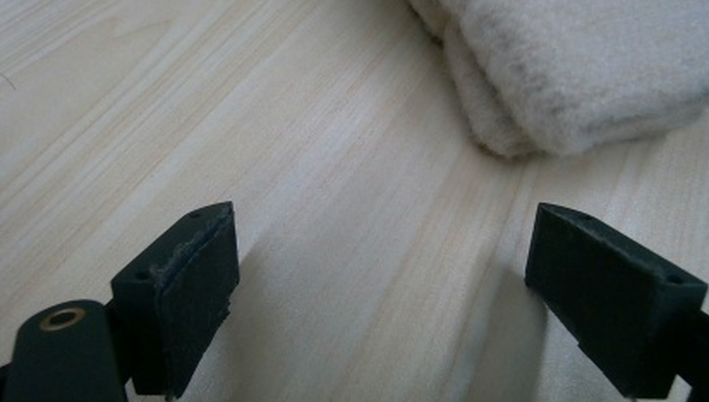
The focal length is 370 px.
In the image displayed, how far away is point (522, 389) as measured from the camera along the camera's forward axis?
3.61 inches

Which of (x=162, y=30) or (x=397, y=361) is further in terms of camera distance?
(x=162, y=30)

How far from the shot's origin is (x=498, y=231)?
11.2 centimetres

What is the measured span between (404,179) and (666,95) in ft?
0.236

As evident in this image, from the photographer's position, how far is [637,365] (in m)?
0.064

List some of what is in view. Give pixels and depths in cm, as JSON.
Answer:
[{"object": "cream glove", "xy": [570, 73], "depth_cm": 9.8}]

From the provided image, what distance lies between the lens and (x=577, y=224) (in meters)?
0.076

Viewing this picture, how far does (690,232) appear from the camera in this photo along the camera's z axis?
113 mm

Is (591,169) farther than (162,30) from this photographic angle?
No

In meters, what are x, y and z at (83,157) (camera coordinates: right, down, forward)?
(-0.090, -0.015, 0.121)

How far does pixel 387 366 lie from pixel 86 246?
9.2cm

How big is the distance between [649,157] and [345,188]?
10.3 cm

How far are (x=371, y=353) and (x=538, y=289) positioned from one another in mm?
46

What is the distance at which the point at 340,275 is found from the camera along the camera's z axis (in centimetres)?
10.4

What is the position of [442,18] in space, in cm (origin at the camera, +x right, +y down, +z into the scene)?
(3.3, -6.9, 14.1)

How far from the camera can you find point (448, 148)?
126 millimetres

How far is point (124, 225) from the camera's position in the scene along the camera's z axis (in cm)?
11.0
